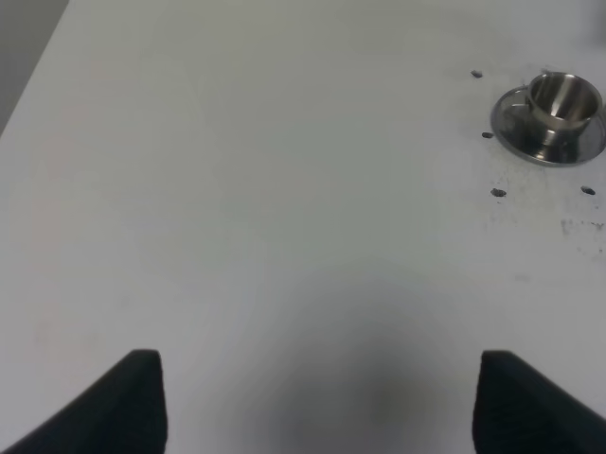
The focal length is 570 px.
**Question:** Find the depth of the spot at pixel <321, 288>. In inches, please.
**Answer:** 16.2 in

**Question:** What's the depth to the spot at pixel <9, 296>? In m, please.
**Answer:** 0.405 m

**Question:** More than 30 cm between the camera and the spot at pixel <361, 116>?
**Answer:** Yes

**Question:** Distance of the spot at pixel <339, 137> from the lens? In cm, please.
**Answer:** 49.2 cm

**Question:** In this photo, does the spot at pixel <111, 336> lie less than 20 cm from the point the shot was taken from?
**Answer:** No

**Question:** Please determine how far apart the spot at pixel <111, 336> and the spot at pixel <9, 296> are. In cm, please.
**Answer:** 8.1 cm

